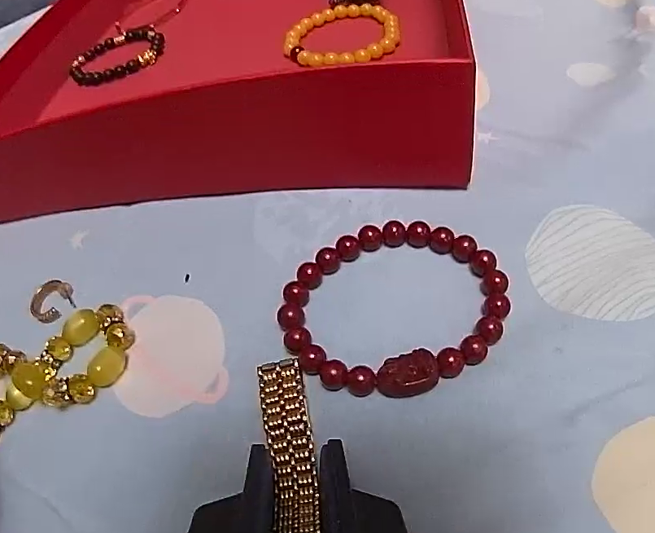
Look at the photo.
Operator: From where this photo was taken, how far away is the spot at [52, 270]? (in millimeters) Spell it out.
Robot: One hundred eighty-one millimetres
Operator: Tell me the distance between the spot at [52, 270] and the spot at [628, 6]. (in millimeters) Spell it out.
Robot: Three hundred twenty-nine millimetres
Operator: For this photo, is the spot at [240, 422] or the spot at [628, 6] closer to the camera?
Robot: The spot at [240, 422]
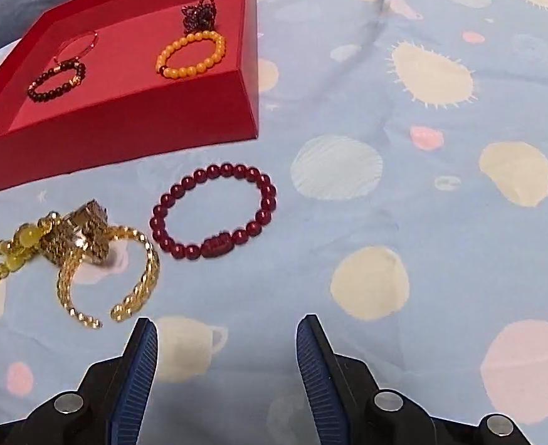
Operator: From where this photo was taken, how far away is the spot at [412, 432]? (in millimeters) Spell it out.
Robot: Sixty-eight millimetres
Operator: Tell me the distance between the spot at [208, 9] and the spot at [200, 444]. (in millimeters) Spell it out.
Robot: Three hundred twenty-two millimetres
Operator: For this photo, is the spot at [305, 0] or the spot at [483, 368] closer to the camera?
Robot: The spot at [483, 368]
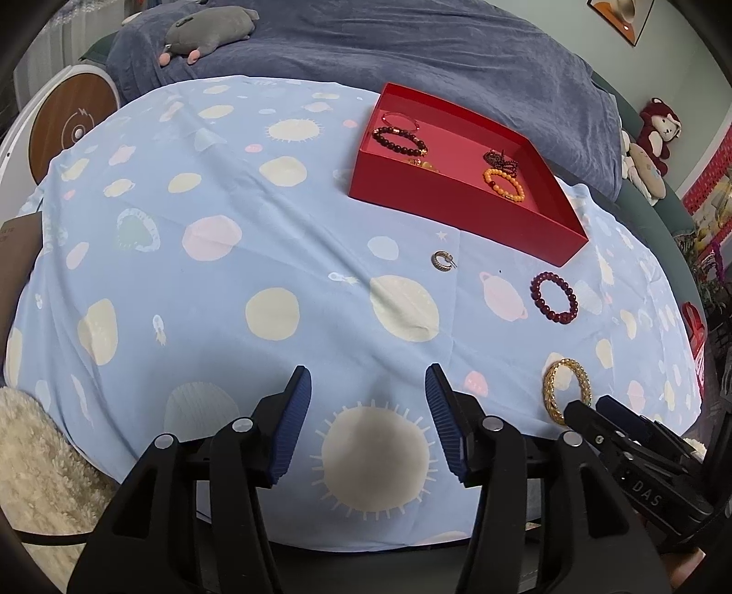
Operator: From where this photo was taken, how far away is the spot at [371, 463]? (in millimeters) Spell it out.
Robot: One hundred thirty millimetres
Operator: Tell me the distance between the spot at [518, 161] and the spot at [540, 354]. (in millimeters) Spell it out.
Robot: Three hundred thirty millimetres
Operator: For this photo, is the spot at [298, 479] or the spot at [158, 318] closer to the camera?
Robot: The spot at [298, 479]
